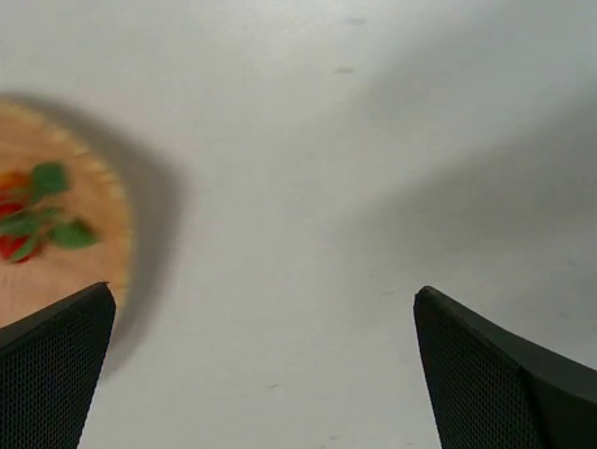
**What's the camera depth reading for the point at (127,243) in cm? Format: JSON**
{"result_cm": 30}

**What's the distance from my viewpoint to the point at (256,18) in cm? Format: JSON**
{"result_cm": 24}

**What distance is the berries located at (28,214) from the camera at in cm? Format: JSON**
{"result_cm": 33}

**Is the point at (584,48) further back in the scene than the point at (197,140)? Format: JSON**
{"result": false}

